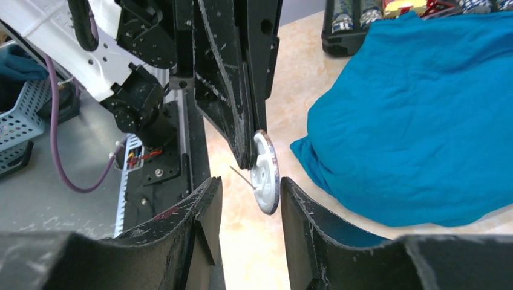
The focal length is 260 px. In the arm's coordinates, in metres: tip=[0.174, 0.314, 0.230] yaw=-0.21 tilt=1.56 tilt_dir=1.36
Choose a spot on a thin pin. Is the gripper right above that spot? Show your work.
Thin pin: at (242, 176)
Going straight down, the gripper lands at: (294, 276)
Offset right in the image ≈ -0.068 m
Offset up in the image ≈ 0.148 m
Image right, in the arm's axes = (cos(yaw), sin(yaw)) = (cos(-0.21), sin(-0.21)) = (0.978, -0.208)
Image up, in the arm's axes = (-sin(yaw), cos(yaw)) = (0.208, 0.978)
Move = offset right × image right + offset up × image up = -0.068 × (0.978, -0.208) + 0.148 × (0.208, 0.978) = (-0.036, 0.159) m
Target = tip + move = (0.174, 0.314) + (-0.036, 0.159) = (0.138, 0.473) m
Length of the move = √((-0.036)² + 0.159²) = 0.163 m
Lined up (within 0.02 m)? 0.163 ≥ 0.02, so no
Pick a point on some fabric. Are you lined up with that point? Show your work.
Fabric: at (405, 149)
Going straight down, the gripper lands at: (294, 276)
Offset right in the image ≈ 0.164 m
Offset up in the image ≈ 0.138 m
Image right, in the arm's axes = (cos(yaw), sin(yaw)) = (cos(-0.21), sin(-0.21)) = (0.978, -0.208)
Image up, in the arm's axes = (-sin(yaw), cos(yaw)) = (0.208, 0.978)
Move = offset right × image right + offset up × image up = 0.164 × (0.978, -0.208) + 0.138 × (0.208, 0.978) = (0.189, 0.101) m
Target = tip + move = (0.174, 0.314) + (0.189, 0.101) = (0.363, 0.415) m
Length of the move = √(0.189² + 0.101²) = 0.214 m
Lined up (within 0.02 m)? 0.214 ≥ 0.02, so no
